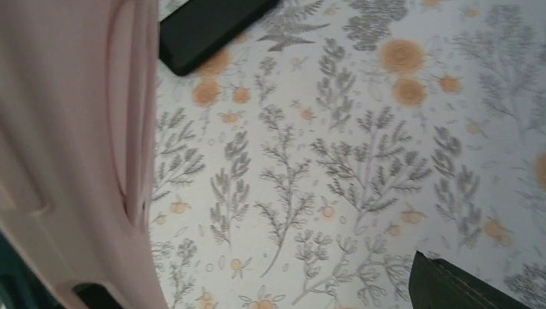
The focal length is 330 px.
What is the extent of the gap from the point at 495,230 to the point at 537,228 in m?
0.031

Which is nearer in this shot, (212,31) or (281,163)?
(281,163)

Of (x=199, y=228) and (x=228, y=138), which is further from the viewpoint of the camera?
(x=228, y=138)

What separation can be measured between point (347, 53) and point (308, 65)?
0.041m

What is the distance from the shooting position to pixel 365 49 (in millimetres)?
334

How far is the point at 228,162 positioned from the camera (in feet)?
1.015

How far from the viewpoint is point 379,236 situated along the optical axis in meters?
0.265

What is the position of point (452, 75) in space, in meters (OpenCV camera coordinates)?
(0.171, -0.075, 0.309)

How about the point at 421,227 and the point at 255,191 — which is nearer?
the point at 421,227

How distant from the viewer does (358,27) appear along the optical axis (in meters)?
0.345

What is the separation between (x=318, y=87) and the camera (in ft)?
1.068

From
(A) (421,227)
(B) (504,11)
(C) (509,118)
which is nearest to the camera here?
(A) (421,227)

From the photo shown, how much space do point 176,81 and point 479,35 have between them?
31.1 cm

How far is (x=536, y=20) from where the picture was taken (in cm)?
31.8

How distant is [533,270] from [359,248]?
0.129 m

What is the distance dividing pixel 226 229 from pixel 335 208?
0.096 metres

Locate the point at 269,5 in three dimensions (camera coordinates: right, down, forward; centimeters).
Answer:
(-0.3, -16.5, 36.9)

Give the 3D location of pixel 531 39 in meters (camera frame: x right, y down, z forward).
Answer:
(0.248, -0.111, 0.312)

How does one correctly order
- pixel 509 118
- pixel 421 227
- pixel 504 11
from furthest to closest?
1. pixel 504 11
2. pixel 509 118
3. pixel 421 227

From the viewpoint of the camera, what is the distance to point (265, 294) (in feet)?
0.855

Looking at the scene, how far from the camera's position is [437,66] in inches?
12.40

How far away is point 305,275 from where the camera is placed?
26.2cm

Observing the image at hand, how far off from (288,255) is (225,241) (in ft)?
0.183
